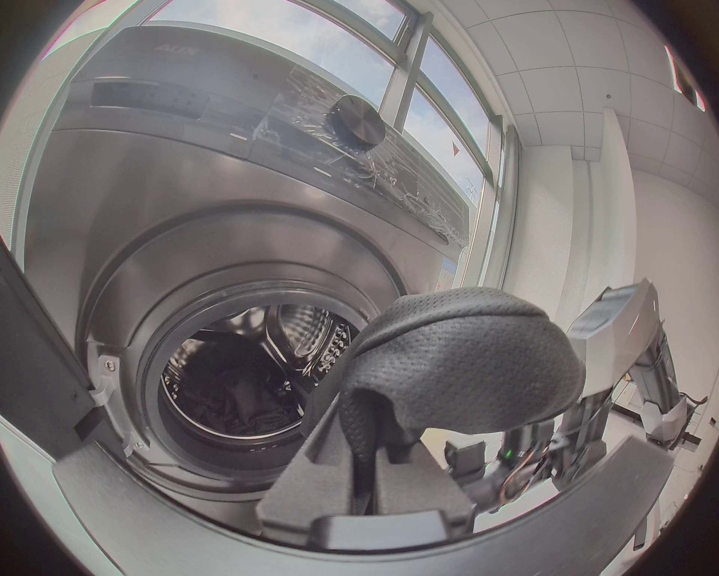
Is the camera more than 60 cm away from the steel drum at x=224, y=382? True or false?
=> false
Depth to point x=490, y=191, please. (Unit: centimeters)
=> 174.7 cm from the camera.
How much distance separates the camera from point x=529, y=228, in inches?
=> It's about 66.2 in away.
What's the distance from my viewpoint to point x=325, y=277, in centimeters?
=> Around 20.8 cm.
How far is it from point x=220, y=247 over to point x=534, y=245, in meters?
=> approx 2.550 m
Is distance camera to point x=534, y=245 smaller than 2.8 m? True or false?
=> true
